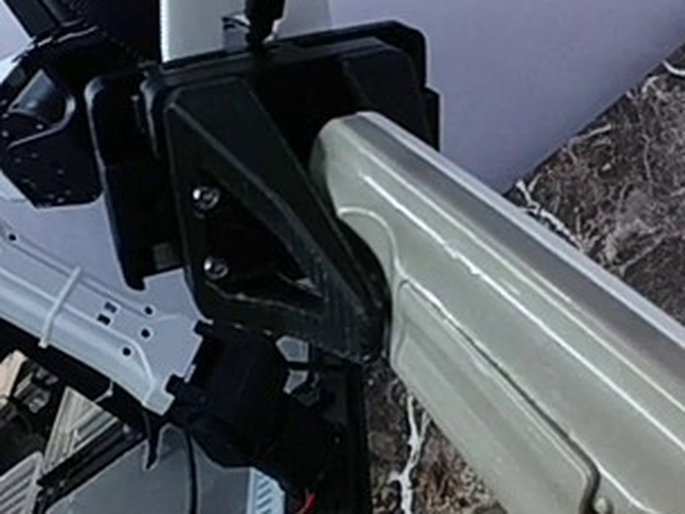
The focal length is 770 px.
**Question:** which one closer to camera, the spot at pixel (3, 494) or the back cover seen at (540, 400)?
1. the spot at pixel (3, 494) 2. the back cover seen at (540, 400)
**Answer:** 2

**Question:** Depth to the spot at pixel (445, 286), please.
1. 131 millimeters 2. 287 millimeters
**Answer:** 1

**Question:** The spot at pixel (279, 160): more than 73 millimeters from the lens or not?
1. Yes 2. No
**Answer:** 1

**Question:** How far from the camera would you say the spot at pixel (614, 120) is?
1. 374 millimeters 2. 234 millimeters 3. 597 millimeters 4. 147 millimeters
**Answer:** 3

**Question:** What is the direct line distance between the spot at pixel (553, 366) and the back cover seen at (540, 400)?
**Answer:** 6 millimeters.

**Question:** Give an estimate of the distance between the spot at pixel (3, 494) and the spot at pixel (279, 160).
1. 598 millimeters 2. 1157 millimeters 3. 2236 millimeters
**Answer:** 2

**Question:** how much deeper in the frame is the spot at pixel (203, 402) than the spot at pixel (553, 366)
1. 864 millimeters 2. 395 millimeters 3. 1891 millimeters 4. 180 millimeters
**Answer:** 2

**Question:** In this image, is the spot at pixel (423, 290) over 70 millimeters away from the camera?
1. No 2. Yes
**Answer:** 2

